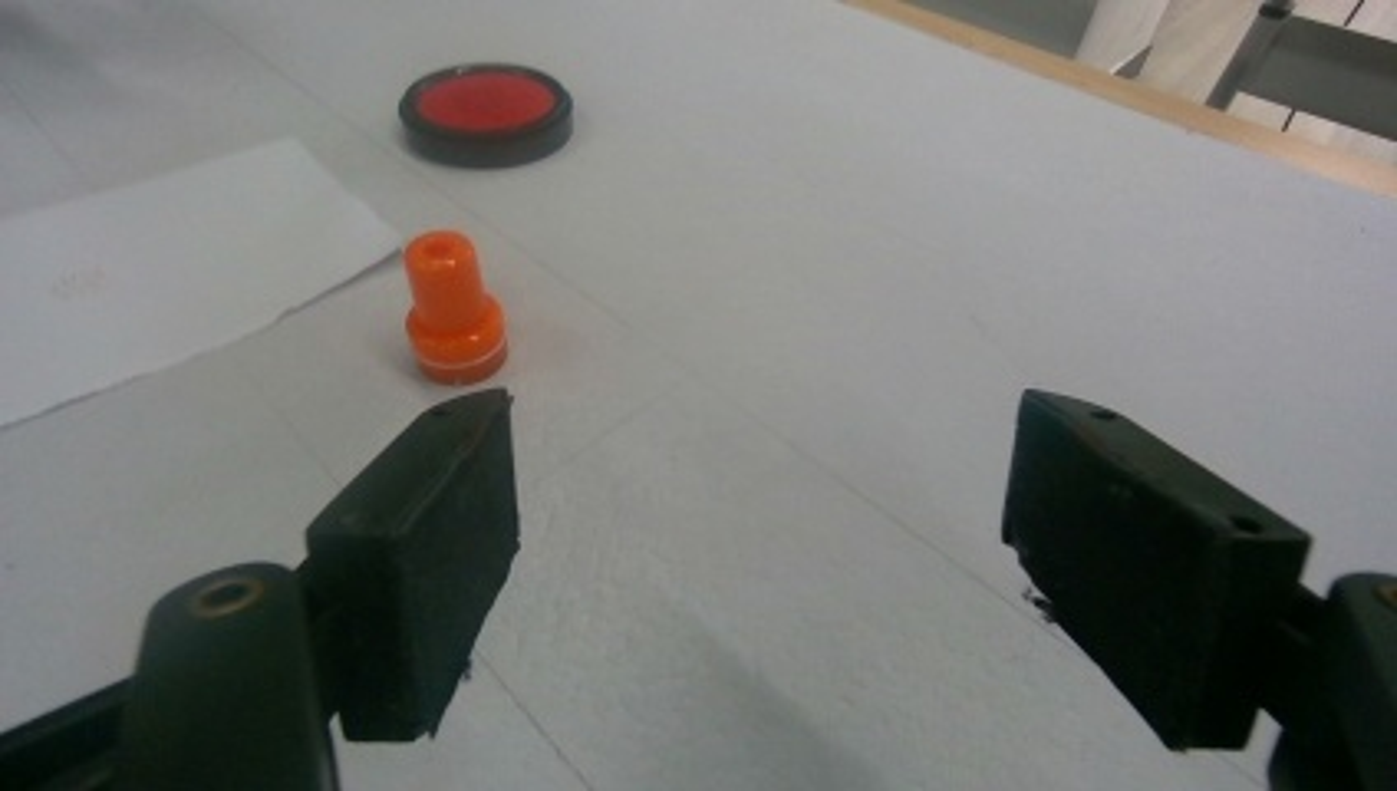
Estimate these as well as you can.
Query: Give your best guess for how wide the small orange stamp is. [inches] Answer in JSON.
Result: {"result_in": 0.9}
Query: Length of the small orange stamp (longest side) (inches)? Answer in JSON.
Result: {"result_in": 1.6}
Query: How far away from the viewer does the white paper sheet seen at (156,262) sit (inches)? Answer in JSON.
Result: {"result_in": 9.0}
Query: How distant is the small orange stamp seen at (453,308) from the white paper sheet (inches)? Answer in JSON.
Result: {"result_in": 4.8}
Query: Depth to the small orange stamp, please. [inches] Answer in JSON.
Result: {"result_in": 7.3}
